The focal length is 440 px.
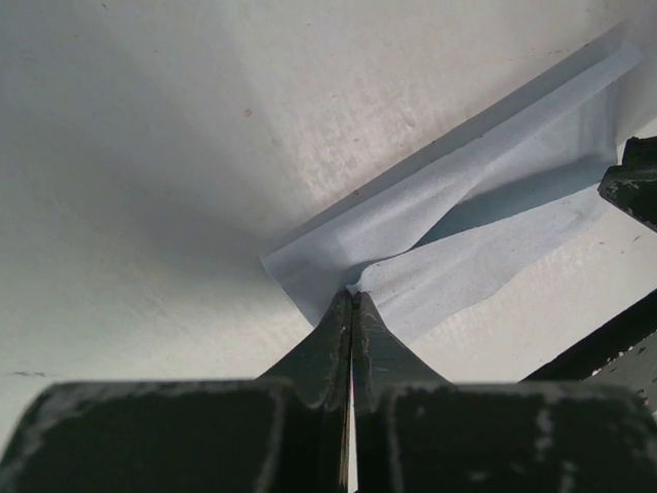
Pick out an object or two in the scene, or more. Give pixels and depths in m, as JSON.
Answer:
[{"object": "pale blue cloth", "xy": [474, 221], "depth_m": 0.155}]

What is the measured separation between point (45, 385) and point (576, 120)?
19.2cm

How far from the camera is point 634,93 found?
0.155 m

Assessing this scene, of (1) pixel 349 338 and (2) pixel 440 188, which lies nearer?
(1) pixel 349 338

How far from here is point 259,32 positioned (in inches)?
4.06

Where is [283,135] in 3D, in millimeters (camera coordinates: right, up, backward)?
(-12, 30, -118)

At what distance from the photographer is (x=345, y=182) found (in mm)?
132

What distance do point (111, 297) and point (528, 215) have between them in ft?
0.475

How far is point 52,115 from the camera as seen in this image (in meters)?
0.098

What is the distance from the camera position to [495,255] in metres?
0.171

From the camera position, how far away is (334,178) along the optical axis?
13.0 cm

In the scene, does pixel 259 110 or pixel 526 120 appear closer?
pixel 259 110

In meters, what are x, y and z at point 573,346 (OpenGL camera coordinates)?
(0.145, -0.059, -0.251)

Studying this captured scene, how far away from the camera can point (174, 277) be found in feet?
0.425

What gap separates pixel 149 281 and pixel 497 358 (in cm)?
16.9

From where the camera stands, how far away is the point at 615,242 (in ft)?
0.657

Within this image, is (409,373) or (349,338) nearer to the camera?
(409,373)

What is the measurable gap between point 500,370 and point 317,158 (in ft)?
0.534
